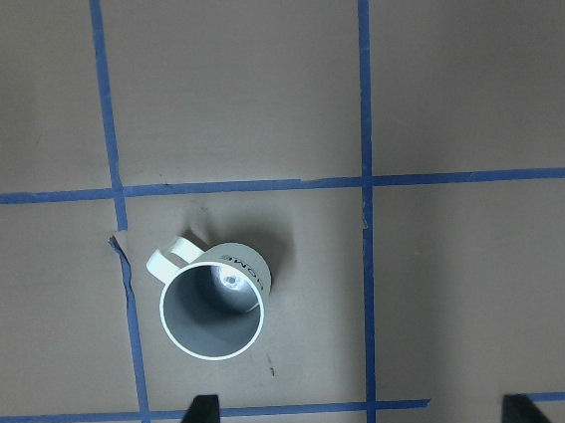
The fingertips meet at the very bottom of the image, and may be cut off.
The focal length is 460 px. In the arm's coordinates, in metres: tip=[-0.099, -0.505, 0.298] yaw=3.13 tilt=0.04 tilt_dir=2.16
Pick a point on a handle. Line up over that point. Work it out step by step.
Handle: at (160, 266)
Where the gripper would land: (329, 255)
Offset right in the image ≈ -0.140 m
Offset up in the image ≈ 0.008 m (measured in the arm's xy plane; from this camera angle, the point appears below the landing spot)
Image right, in the arm's axes = (cos(yaw), sin(yaw)) = (cos(3.13), sin(3.13)) = (-1.000, 0.012)
Image up, in the arm's axes = (-sin(yaw), cos(yaw)) = (-0.012, -1.000)
Move = offset right × image right + offset up × image up = -0.140 × (-1.000, 0.012) + 0.008 × (-0.012, -1.000) = (0.140, -0.010) m
Target = tip + move = (-0.099, -0.505) + (0.140, -0.010) = (0.041, -0.515) m
Length of the move = √(0.140² + (-0.010)²) = 0.140 m
Lined up to begin with (within 0.02 m)? 0.140 ≥ 0.02, so no
